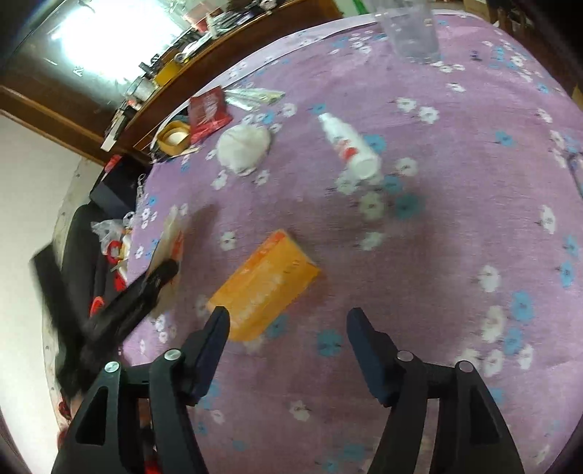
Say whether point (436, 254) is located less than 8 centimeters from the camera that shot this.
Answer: no
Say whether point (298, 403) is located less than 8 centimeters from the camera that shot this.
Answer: no
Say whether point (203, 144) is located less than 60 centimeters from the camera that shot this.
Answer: yes
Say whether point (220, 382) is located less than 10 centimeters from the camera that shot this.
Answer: no
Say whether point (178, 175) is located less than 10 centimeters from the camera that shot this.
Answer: no
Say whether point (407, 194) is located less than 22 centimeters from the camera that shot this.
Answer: yes
